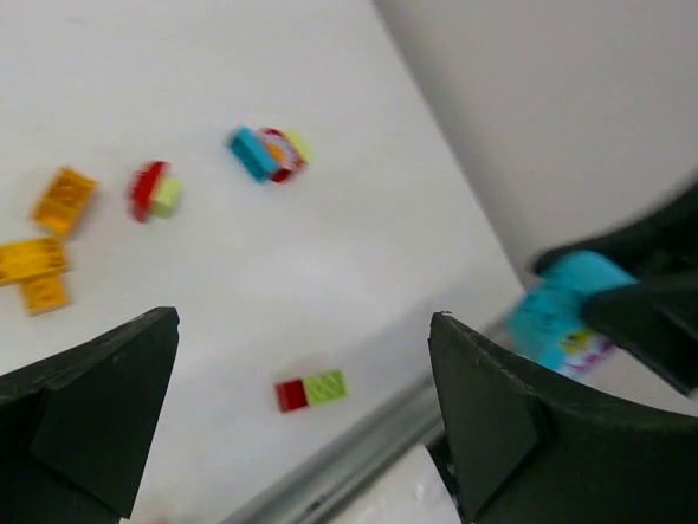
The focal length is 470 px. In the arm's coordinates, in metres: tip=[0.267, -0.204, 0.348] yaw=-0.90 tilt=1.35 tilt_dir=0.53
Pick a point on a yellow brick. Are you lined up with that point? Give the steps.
Yellow brick: pixel (33, 258)
Where the gripper would land if it went straight down: (118, 419)
Gap right in the image ~ -0.096 m
Gap up in the image ~ 0.126 m
Image right, in the arm's axes = (cos(yaw), sin(yaw)) = (cos(-0.90), sin(-0.90)) = (0.622, -0.783)
Image up, in the arm's axes = (-sin(yaw), cos(yaw)) = (0.783, 0.622)
Move = gap right * image right + gap up * image up = -0.096 * (0.622, -0.783) + 0.126 * (0.783, 0.622) = (0.039, 0.154) m
Target = tip + move = (0.267, -0.204) + (0.039, 0.154) = (0.306, -0.050) m
Distance to move = sqrt(0.039**2 + 0.154**2) = 0.159 m
Lined up (within 0.02 m)? 0.159 >= 0.02, so no
